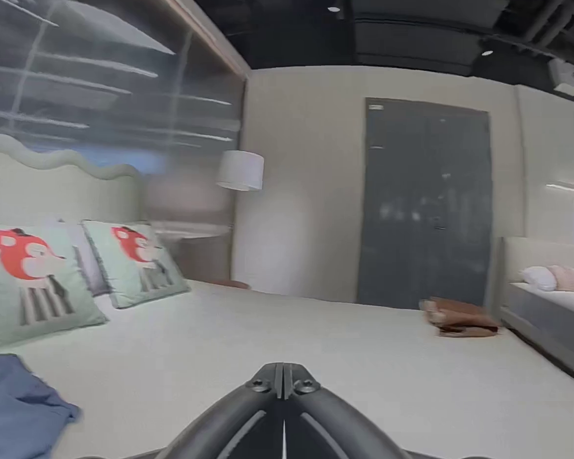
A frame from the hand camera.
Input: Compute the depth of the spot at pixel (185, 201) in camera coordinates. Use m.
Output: 2.230 m.
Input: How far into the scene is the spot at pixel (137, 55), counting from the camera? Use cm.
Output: 148.3 cm.
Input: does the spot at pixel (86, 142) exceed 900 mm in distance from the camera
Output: Yes.
